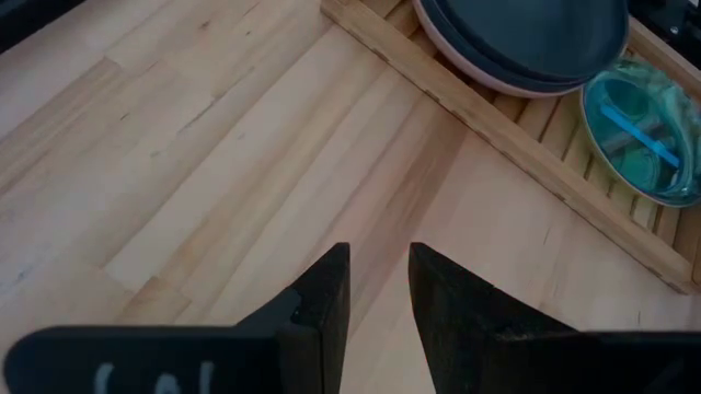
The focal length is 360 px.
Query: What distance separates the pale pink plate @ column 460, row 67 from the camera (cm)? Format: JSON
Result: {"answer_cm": 28.7}
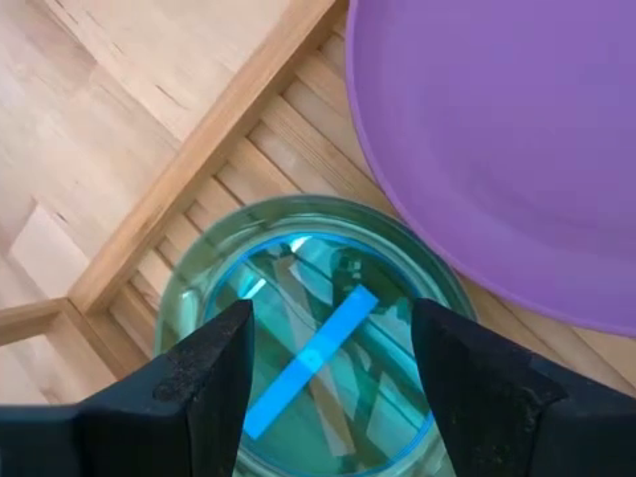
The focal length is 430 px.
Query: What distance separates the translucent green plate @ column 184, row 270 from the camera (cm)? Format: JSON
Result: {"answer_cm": 21.1}
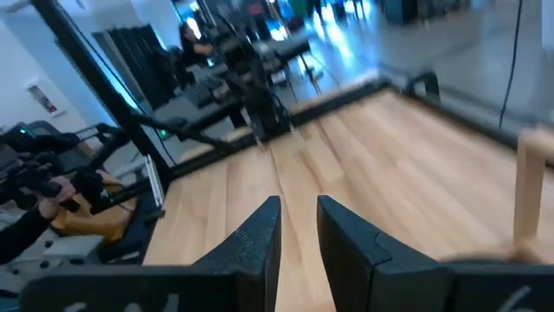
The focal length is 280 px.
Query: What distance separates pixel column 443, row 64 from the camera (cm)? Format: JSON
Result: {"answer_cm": 277.1}
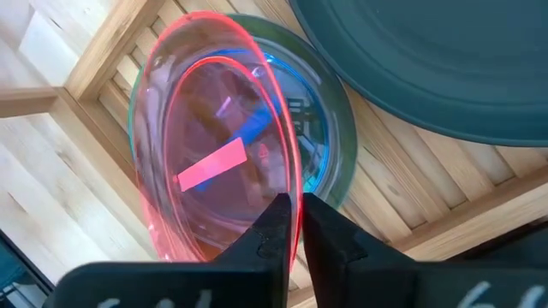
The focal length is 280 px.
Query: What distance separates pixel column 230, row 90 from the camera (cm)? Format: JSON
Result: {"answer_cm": 15.2}
